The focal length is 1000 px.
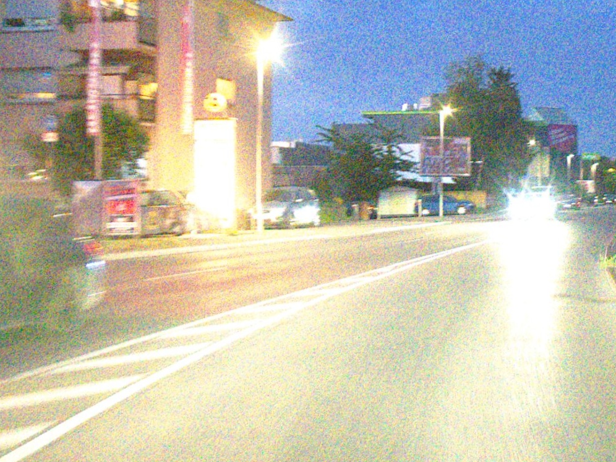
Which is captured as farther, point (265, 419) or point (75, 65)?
point (75, 65)

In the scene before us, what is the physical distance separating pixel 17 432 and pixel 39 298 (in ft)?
13.5

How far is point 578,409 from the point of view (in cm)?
678

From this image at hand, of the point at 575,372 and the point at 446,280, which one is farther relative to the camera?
the point at 446,280

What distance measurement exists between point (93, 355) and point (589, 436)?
476 centimetres

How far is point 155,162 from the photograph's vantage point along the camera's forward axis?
4171 cm

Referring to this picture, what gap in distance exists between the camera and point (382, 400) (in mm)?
7138

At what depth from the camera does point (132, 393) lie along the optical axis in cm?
738

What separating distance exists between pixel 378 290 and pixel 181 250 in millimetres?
10970

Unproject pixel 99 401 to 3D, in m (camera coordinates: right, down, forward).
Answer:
(-1.42, 1.11, 7.11)

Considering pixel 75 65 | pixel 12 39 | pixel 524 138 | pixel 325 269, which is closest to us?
pixel 325 269

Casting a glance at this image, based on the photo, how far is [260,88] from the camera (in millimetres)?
50290

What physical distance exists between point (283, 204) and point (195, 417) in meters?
31.9

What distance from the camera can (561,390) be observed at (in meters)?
7.48

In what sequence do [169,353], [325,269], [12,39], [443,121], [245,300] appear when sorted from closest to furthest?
1. [169,353]
2. [245,300]
3. [325,269]
4. [12,39]
5. [443,121]

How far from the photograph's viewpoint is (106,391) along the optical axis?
7492mm

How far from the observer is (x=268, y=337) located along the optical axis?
396 inches

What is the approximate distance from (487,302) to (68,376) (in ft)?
21.7

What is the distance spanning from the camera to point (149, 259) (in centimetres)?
2165

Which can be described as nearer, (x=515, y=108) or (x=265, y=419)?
(x=265, y=419)

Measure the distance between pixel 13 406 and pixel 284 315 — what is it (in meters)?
5.13

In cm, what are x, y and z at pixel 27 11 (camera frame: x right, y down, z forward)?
(-1187, -893, 4372)

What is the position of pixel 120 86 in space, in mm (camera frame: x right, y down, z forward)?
(-8303, -6141, 45460)
